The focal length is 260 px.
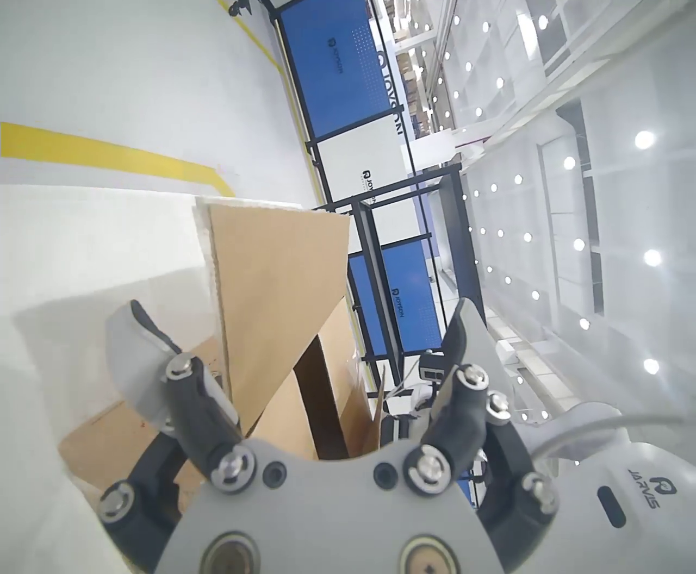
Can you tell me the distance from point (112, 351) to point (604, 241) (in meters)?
5.323

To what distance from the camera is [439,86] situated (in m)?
4.864

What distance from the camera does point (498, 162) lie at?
501.5 centimetres

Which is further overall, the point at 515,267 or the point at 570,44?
the point at 515,267

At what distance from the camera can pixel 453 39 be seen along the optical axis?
172.15 inches

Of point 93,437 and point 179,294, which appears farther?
point 179,294

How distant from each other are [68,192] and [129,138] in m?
0.937

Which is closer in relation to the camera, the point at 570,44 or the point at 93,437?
the point at 93,437

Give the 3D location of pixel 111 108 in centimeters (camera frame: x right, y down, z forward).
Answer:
(-75.9, -62.5, 82.2)

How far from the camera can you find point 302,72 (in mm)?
2619

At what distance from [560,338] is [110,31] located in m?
6.315

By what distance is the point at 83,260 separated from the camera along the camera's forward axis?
0.216m

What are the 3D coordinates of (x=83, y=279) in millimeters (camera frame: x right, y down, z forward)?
(-215, -10, 213)

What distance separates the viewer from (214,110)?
1.398m

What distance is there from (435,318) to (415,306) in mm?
284

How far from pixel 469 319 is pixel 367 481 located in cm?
7.9

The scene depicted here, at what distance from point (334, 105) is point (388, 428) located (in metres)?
3.163

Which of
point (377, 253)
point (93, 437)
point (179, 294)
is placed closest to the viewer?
point (93, 437)

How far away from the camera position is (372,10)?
7.511 ft

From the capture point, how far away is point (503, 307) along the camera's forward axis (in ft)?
17.622

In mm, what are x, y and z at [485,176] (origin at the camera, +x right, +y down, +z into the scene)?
(3283, -2470, 5444)

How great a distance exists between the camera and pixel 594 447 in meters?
0.482

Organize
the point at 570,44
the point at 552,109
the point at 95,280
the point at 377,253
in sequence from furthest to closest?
1. the point at 552,109
2. the point at 570,44
3. the point at 377,253
4. the point at 95,280
